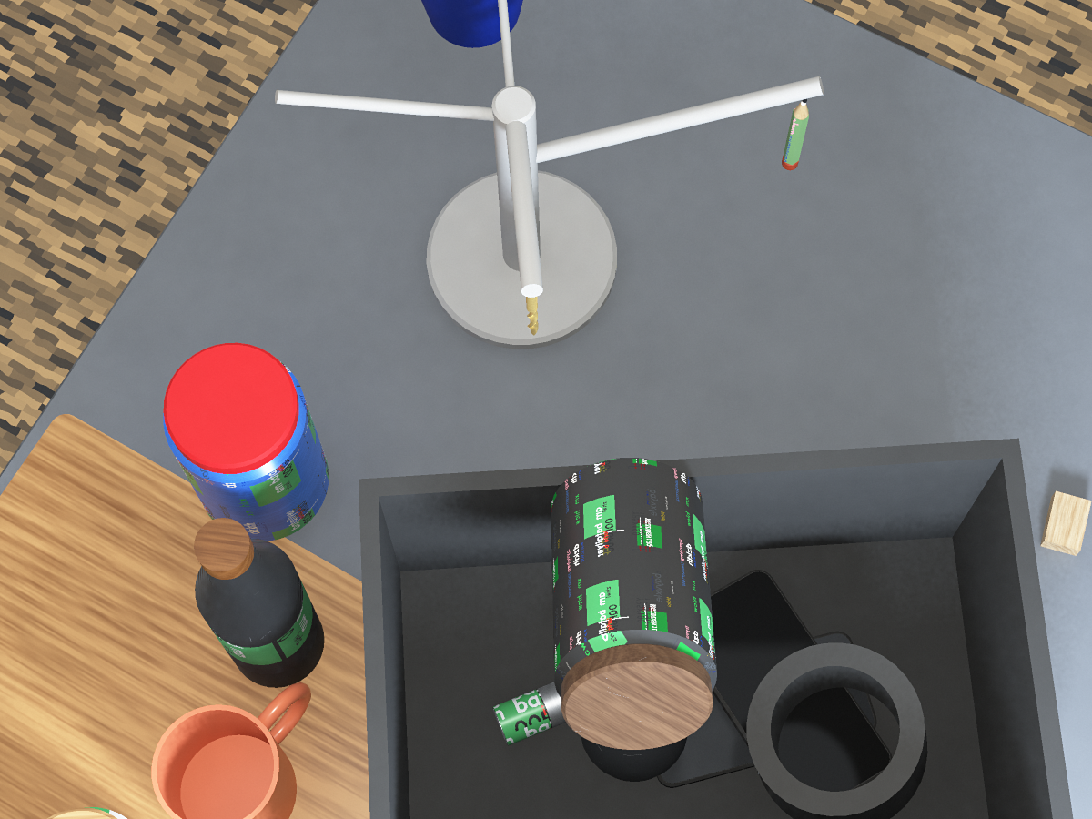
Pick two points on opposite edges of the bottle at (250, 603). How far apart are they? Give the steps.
Real size ≈ 5.8 cm
Edge pixels: (212, 629), (297, 572)
Size in the image = sqrt((297 - 212)^2 + (629 - 572)^2) = 102 px
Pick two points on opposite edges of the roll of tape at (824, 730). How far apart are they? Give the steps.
Real size ≈ 10.4 cm
Edge pixels: (747, 730), (925, 730)
Size in the image = 925 - 747 = 178 px
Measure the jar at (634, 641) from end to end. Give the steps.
Real size ≈ 16.1 cm
Edge pixels: (629, 457), (637, 748)
Size in the image = sqrt((637 - 629)^2 + (748 - 457)^2) = 291 px
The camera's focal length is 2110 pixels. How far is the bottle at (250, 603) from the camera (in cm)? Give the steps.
Distance from the camera = focal length * real size / size in the image = 2110 * 5.8 / 102 = 120.0 cm
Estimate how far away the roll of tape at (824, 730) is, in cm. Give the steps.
Distance from the camera = focal length * real size / size in the image = 2110 * 10.4 / 178 = 123.3 cm
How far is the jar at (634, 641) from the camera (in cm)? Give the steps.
Distance from the camera = focal length * real size / size in the image = 2110 * 16.1 / 291 = 116.7 cm
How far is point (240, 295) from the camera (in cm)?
143.3
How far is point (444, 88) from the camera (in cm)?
148.3
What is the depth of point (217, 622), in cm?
120.7
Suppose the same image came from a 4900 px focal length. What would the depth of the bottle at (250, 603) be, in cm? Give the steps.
Distance from the camera = focal length * real size / size in the image = 4900 * 5.8 / 102 = 278.6 cm
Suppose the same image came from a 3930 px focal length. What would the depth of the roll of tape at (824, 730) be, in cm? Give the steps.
Distance from the camera = focal length * real size / size in the image = 3930 * 10.4 / 178 = 229.6 cm
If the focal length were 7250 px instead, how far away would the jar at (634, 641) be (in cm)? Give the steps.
Distance from the camera = focal length * real size / size in the image = 7250 * 16.1 / 291 = 401.1 cm
